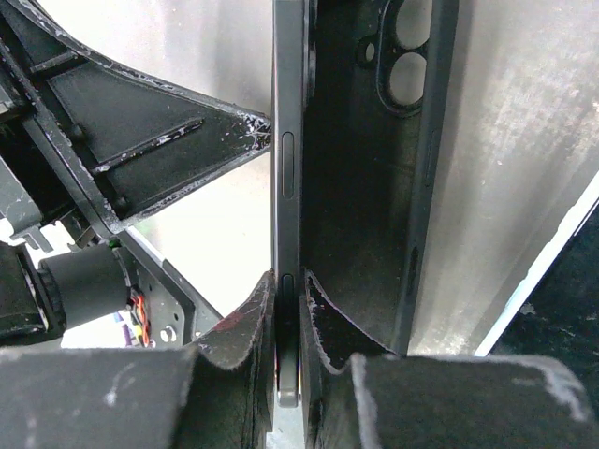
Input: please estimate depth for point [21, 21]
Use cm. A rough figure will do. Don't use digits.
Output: Twelve centimetres
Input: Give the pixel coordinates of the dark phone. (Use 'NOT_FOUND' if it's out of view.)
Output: [286, 112]
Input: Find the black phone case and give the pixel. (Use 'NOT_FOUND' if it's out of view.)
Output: [360, 196]
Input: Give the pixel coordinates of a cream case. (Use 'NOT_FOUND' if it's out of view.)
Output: NOT_FOUND
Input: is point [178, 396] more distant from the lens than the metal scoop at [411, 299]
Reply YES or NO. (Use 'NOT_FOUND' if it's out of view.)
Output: NOT_FOUND
